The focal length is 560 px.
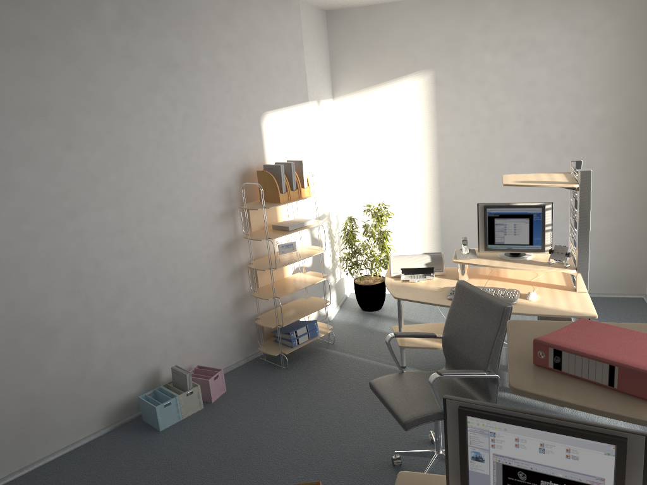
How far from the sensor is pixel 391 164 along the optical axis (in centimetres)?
585

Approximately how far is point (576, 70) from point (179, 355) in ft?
14.1

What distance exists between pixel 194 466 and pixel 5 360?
1353 mm

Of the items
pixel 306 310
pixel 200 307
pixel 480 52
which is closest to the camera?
pixel 200 307

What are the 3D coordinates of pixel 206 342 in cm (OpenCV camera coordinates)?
(-96, 82, 458)

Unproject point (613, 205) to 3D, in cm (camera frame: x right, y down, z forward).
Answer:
(276, -35, 534)

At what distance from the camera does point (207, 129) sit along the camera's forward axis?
4356 mm

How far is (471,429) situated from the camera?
1593mm

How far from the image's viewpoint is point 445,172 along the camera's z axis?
570 cm

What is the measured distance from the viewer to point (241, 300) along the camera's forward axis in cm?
480

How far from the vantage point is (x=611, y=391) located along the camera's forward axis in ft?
4.19

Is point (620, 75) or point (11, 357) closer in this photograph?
point (11, 357)

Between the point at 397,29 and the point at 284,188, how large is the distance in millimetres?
2159

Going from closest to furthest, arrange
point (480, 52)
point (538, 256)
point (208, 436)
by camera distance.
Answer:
point (208, 436) < point (538, 256) < point (480, 52)

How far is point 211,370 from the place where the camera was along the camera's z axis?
14.5 ft

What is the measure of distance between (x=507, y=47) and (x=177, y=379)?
13.6 feet

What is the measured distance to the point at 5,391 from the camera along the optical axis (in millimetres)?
3508

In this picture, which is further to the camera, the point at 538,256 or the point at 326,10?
the point at 326,10

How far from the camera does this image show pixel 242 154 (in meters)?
4.63

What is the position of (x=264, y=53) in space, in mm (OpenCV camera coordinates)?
(-493, -1578, 4673)

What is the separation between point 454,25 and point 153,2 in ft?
9.28

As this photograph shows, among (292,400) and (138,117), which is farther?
(292,400)

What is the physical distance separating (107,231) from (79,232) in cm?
19
